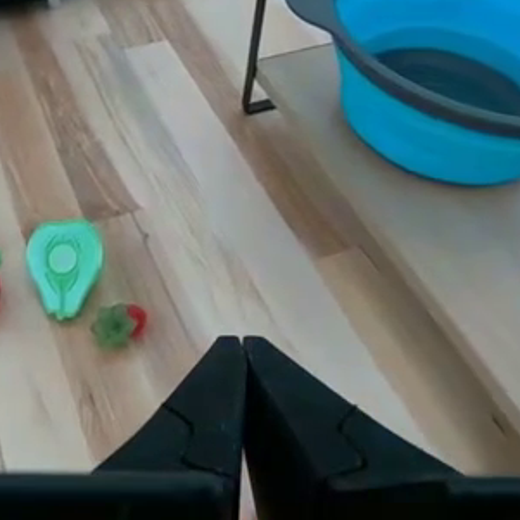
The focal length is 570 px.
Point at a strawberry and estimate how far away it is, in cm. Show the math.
Pixel: (121, 318)
Edge pixels: (92, 326), (144, 326)
Span in the image = 144 - 92 = 52 px
Actual span ≈ 3.1 cm
Depth = focal length · actual span / span in the image = 570 · 3.1 / 52 = 34.0 cm
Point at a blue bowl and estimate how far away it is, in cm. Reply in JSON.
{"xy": [505, 59], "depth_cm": 40.7}
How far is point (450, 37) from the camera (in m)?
0.416
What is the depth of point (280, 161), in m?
0.437
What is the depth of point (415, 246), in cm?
33.6
